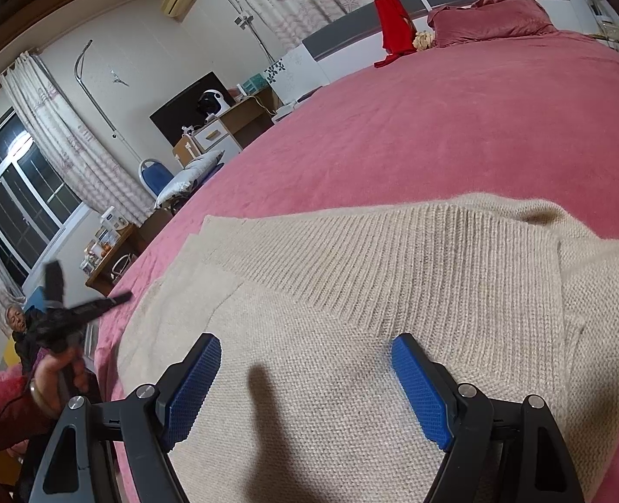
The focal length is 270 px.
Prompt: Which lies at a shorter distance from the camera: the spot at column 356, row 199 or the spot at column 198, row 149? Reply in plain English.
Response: The spot at column 356, row 199, it seems.

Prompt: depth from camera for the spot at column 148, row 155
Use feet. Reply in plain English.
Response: Somewhere near 6.0ft.

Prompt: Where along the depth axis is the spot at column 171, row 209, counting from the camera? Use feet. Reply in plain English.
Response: 5.0ft, roughly.

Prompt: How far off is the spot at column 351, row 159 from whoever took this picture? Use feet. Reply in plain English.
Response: It's roughly 1.2ft from the lens.

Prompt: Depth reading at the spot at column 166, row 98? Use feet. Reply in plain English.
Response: The depth is 5.8ft.

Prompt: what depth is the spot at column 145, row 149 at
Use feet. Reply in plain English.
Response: I'd say 5.9ft.

